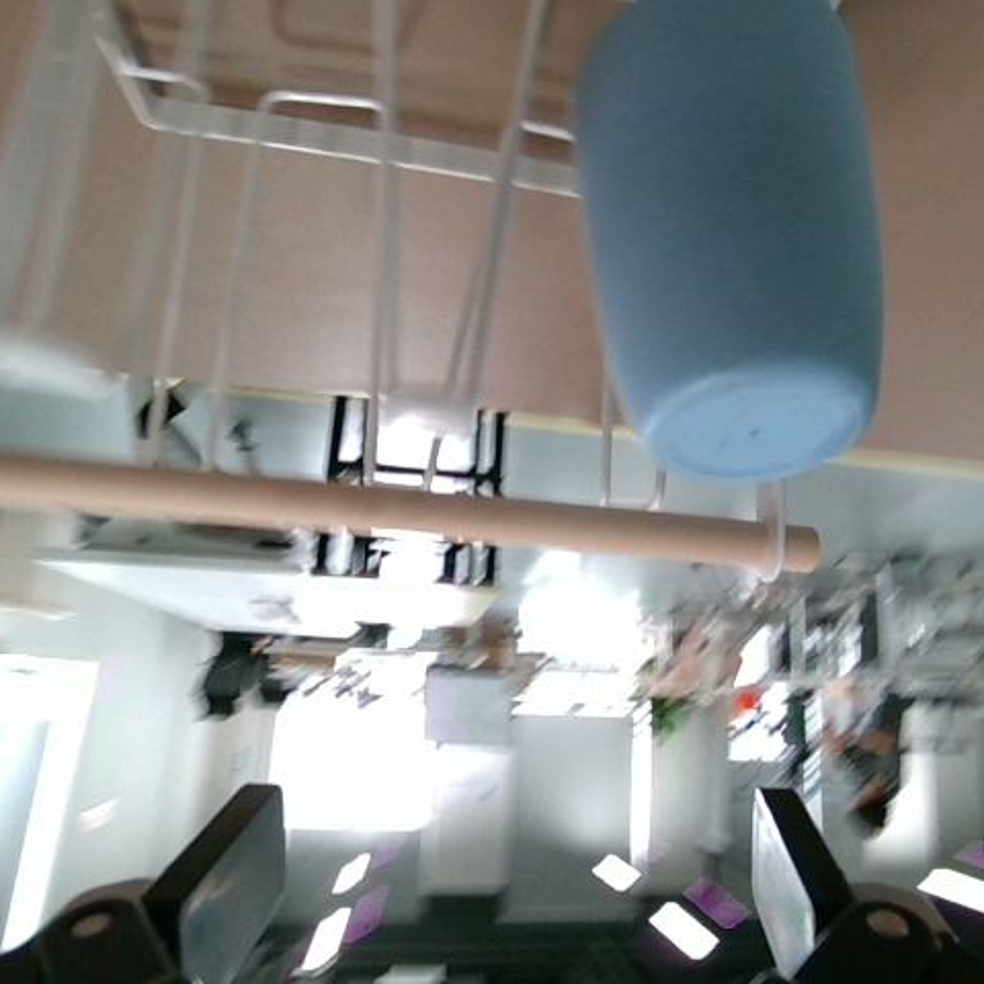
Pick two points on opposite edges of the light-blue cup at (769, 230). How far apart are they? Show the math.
Real size ≈ 6.6 cm
Edge pixels: (590, 254), (878, 217)
Apparent size = √((878 − 590)² + (254 − 217)²) = 290 px
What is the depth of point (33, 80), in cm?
29.7
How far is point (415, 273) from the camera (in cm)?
41.7
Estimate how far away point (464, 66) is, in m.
0.285
